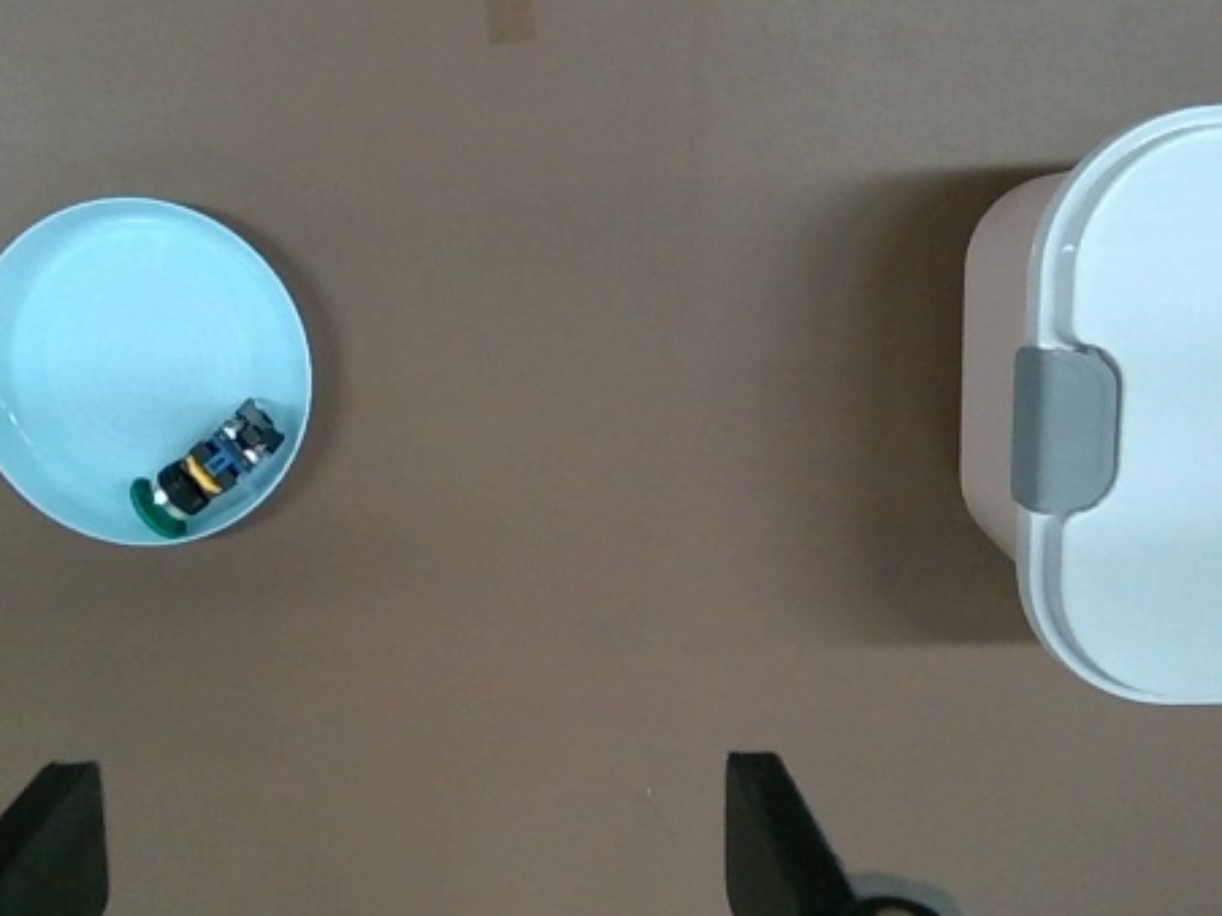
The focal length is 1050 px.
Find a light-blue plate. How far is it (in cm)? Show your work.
Position in the image: (128, 323)
Edge pixels: (136, 199), (136, 543)
Size in the image = 543 − 199 = 344 px
True size ≈ 18.3 cm
Depth = focal length × true size ÷ size in the image = 1050 × 18.3 ÷ 344 = 55.9 cm
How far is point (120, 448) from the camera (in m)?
0.570
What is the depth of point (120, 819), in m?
0.608
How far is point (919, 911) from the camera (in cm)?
10.4
